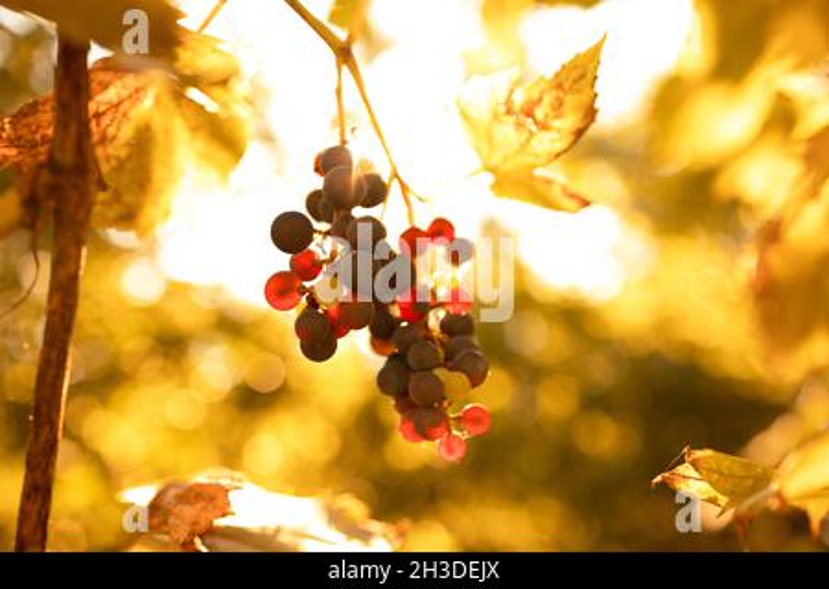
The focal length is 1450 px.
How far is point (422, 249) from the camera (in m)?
0.53
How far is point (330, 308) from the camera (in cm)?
51.8
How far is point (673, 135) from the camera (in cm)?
62.2
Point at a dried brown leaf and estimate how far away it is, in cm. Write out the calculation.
Pixel: (188, 510)
Opposite edges: (150, 525), (229, 492)
Span in pixels = sqrt((229 - 150)**2 + (525 - 492)**2) = 86 px
Physical span ~ 3.3 cm
Distance from the camera = focal length * physical span / span in pixels = 1450 * 3.3 / 86 = 55.6 cm
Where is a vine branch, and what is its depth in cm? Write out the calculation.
Pixel: (63, 282)
Opposite edges: (34, 551), (78, 46)
Span in pixels = sqrt((78 - 34)**2 + (551 - 46)**2) = 507 px
Physical span ~ 16.3 cm
Distance from the camera = focal length * physical span / span in pixels = 1450 * 16.3 / 507 = 46.6 cm
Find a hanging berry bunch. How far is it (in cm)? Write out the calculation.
Pixel: (384, 300)
Opposite edges: (314, 164), (468, 437)
Span in pixels = sqrt((468 - 314)**2 + (437 - 164)**2) = 313 px
Physical span ~ 11.3 cm
Distance from the camera = focal length * physical span / span in pixels = 1450 * 11.3 / 313 = 52.3 cm
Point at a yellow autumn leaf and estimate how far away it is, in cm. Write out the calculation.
Pixel: (531, 127)
Opposite edges: (502, 196), (601, 39)
Span in pixels = sqrt((601 - 502)**2 + (196 - 39)**2) = 186 px
Physical span ~ 6.9 cm
Distance from the camera = focal length * physical span / span in pixels = 1450 * 6.9 / 186 = 53.8 cm
